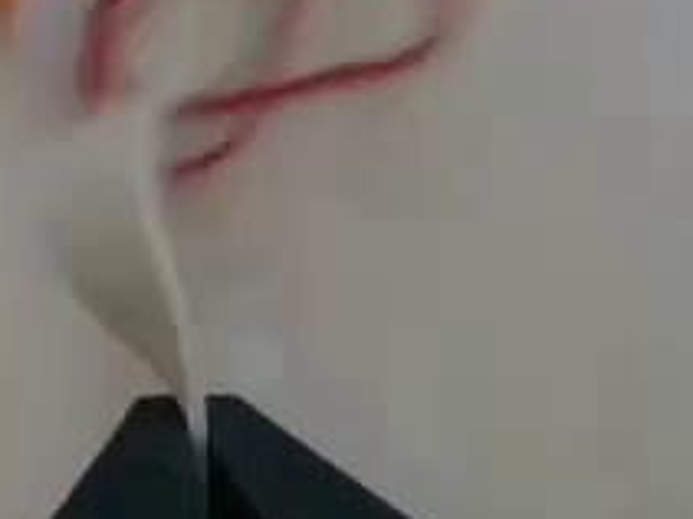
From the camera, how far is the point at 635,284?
176 millimetres

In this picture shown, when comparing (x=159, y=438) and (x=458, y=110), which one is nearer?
(x=159, y=438)

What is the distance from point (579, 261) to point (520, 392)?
2.3 centimetres

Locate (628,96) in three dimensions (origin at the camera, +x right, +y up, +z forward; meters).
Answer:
(0.043, 0.026, 0.187)

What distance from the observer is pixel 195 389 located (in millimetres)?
137

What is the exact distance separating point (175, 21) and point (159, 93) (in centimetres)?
1.4

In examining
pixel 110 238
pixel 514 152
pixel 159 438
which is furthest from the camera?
pixel 514 152

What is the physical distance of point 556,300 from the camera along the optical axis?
172 mm

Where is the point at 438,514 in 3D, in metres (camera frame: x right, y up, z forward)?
(0.012, -0.036, 0.157)

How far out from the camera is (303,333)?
0.531 feet

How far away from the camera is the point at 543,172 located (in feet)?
0.587

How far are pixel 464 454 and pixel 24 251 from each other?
2.78 inches

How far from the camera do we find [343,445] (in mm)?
158

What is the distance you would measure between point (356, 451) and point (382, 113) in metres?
0.055

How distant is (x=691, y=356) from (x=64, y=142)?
0.099 meters

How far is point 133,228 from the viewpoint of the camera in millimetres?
159

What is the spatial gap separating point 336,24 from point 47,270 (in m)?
0.064

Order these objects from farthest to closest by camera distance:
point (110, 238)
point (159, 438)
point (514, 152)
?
point (514, 152) → point (110, 238) → point (159, 438)

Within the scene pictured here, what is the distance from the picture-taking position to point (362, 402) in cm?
16.0

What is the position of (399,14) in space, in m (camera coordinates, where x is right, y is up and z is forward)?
(0.008, 0.041, 0.183)

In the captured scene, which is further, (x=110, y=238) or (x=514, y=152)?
(x=514, y=152)

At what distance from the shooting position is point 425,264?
0.169 meters

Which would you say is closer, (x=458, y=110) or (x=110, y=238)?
(x=110, y=238)
